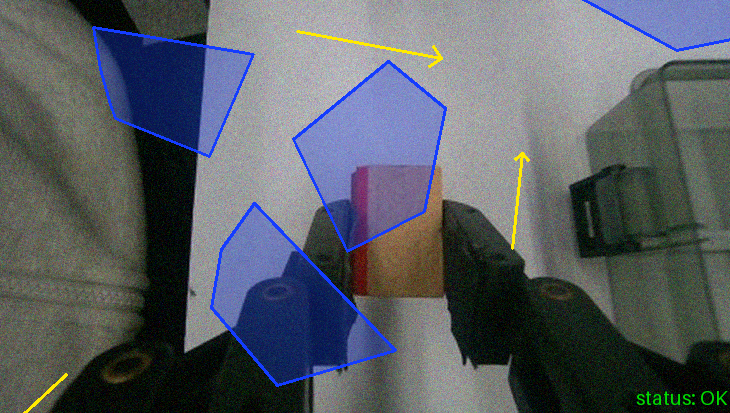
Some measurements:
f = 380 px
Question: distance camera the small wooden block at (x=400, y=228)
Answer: Its depth is about 8.4 cm.

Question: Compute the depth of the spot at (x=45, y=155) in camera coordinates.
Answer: Maybe 17.5 cm.

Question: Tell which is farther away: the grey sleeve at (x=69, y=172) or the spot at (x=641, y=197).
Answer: The more distant is the grey sleeve at (x=69, y=172).

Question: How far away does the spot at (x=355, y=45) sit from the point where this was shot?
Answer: It's roughly 15.6 cm from the lens.

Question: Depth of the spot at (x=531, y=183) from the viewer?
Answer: 14.1 cm, roughly.

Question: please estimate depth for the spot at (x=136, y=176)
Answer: The spot at (x=136, y=176) sits about 20.8 cm away.

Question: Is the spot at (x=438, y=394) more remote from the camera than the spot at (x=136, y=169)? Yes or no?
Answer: No.

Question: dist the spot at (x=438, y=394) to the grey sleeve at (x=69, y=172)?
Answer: It comes to 19.9 cm.

